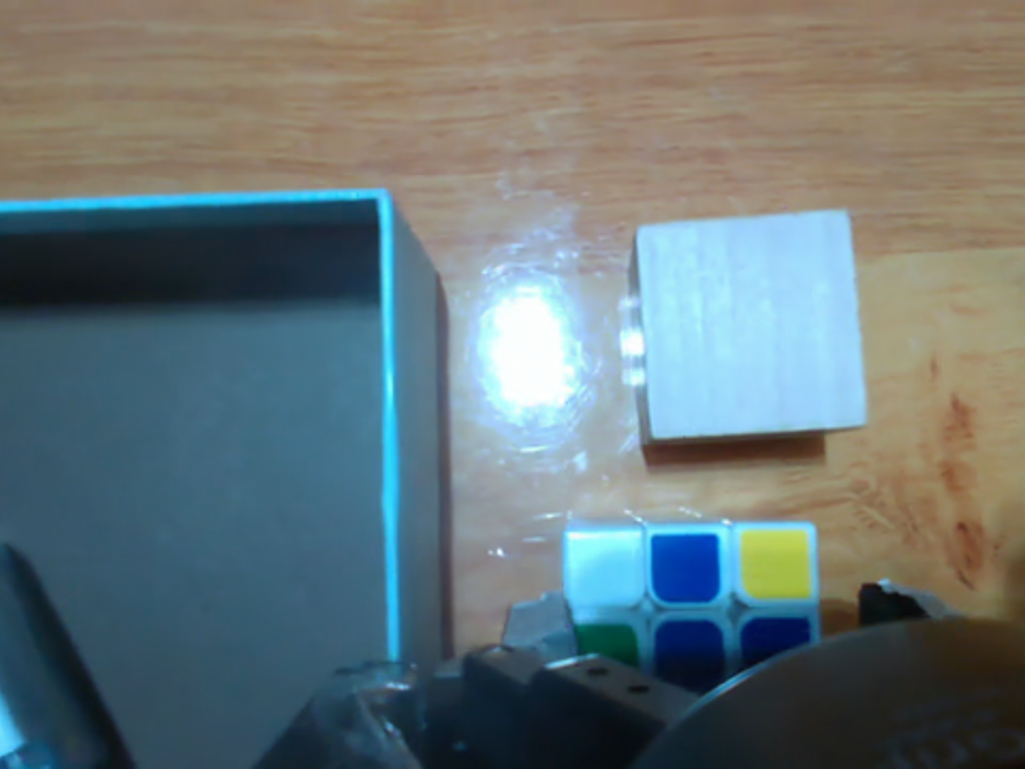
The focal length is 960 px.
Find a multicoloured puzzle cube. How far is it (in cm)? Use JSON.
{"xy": [692, 594], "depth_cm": 20.9}
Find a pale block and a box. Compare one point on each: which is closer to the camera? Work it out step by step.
Pale block: pixel (746, 278), depth ≈ 22.0 cm
Box: pixel (142, 387), depth ≈ 26.9 cm
Depths: 22.0 < 26.9
Closer: pale block
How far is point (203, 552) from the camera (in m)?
0.27
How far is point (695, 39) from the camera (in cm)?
27.6
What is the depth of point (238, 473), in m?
0.27
